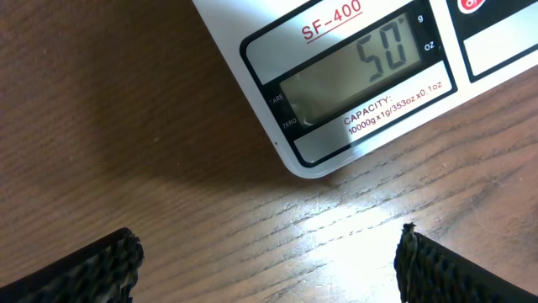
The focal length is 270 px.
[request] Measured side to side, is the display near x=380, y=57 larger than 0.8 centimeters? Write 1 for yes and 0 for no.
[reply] 1
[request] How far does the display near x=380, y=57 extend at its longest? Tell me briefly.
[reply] It's 5.1 centimeters long.
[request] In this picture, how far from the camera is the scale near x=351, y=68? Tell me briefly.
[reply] 10.2 centimeters or so.
